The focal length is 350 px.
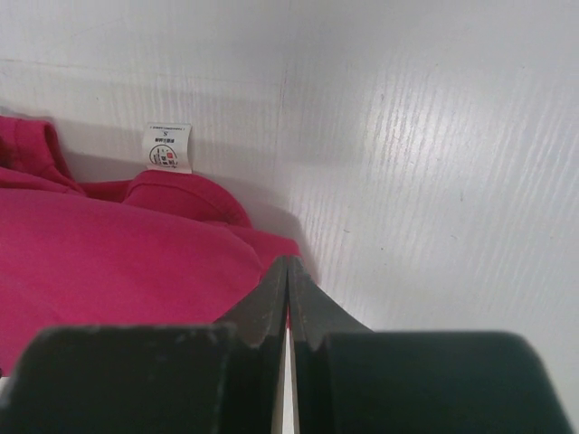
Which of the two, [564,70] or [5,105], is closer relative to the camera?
[564,70]

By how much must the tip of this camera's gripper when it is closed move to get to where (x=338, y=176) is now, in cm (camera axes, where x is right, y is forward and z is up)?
(2.8, 4.6, 4.2)

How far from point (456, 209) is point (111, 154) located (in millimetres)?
200

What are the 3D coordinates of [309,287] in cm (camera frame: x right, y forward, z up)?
(0.6, 10.6, -2.0)

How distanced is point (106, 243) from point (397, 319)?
0.177 m

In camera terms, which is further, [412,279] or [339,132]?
[412,279]

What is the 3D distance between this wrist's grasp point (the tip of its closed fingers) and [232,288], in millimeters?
31

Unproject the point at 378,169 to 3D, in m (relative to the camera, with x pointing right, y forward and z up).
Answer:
(0.048, 0.191, 0.028)

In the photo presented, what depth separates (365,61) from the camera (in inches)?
6.67

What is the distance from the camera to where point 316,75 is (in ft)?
0.574

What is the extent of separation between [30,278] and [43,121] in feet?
0.288

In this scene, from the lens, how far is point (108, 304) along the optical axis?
0.570 feet

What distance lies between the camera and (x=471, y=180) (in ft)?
0.612

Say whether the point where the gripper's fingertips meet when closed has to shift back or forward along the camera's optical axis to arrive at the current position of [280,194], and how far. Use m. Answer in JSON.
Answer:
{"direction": "forward", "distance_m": 0.055}

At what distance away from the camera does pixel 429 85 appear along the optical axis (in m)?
0.170

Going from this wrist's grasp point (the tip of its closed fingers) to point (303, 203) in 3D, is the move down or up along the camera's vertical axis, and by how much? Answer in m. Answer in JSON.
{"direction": "up", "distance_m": 0.028}

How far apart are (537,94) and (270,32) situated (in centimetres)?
13.1

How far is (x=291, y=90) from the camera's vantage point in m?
0.180

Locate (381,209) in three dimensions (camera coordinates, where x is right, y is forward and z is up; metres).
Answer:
(0.051, 0.200, 0.007)

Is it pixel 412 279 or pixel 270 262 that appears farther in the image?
pixel 412 279

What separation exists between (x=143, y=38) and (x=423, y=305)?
0.724 feet

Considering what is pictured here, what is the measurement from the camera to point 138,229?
16.2 centimetres

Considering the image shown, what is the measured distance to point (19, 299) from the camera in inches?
7.63

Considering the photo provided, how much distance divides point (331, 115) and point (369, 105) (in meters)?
0.020

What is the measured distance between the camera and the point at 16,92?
0.652ft
